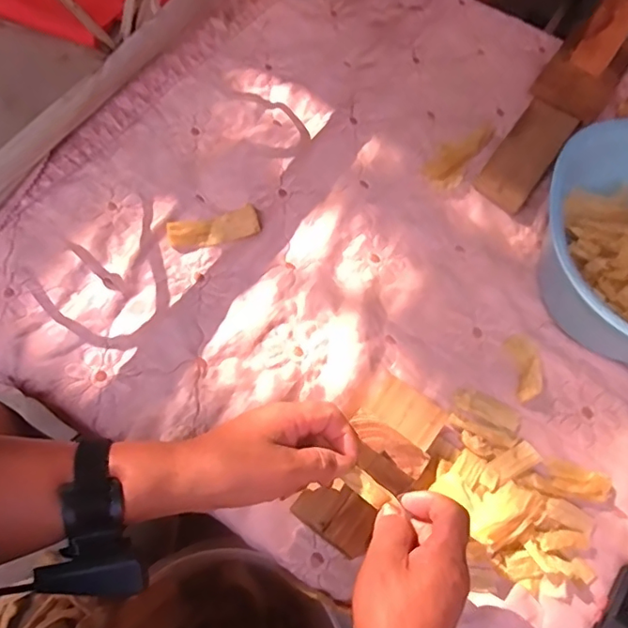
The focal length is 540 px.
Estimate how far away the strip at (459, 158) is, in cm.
65.1
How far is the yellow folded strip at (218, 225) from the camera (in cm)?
59.7
